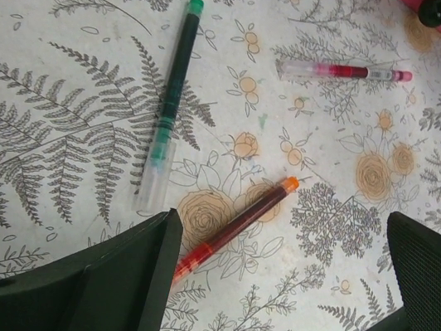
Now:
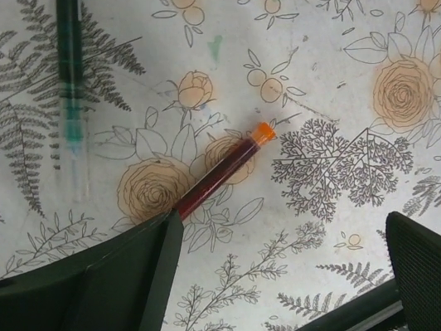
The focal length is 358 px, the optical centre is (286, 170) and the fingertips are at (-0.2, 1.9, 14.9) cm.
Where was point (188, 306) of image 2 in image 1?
out of view
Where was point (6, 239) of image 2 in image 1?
[67, 240]
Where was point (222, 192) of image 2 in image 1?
[254, 227]
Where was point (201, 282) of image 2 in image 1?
[226, 310]
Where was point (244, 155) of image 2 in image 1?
[275, 199]
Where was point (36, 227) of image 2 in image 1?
[98, 233]
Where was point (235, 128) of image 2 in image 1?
[269, 179]
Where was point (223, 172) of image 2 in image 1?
[259, 209]
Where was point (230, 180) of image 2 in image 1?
[262, 218]
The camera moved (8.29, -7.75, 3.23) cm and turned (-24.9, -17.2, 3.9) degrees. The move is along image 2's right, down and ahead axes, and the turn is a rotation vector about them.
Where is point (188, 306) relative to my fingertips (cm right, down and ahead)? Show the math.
Same point in image 1: out of view, so can't triangulate
Estimated depth ≈ 20.1 cm
Right of the camera = (x - centre x) × depth / focal length = (188 - 286) × 20.1 / 358 = -5.5 cm
Down from the camera = (y - centre y) × depth / focal length = (306 - 170) × 20.1 / 358 = 7.6 cm
Offset = (right, down, depth) - fingertips = (-5.5, 7.6, 20.1) - (-0.2, 1.9, 14.9) = (-5.3, 5.7, 5.2) cm
Between the fingers? no
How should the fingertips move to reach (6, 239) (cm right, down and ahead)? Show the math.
Same point in image 1: (67, 240)
Lens distortion: small
With the camera's turn undone = (67, 240) rotated by (24.9, 17.2, -3.9) degrees = (195, 92)
Disparity in x = 195 - 6 = 189 px
Pixels from centre = 195 - 286 = -91 px
Depth = (focal length × move right - pixels from centre × move ahead) / disparity = (358 × 8.29 - (-91) × 3.23) / 189 = (2967.82 - (-293.93)) / 189 = 3261.75 / 189 = 17.3 cm
Right of the camera ≈ -13.8 cm
Down from the camera ≈ 3.4 cm
Offset = (right, down, depth) - fingertips = (-13.8, 3.4, 17.3) - (-0.2, 1.9, 14.9) = (-13.6, 1.5, 2.4) cm
Between the fingers? no
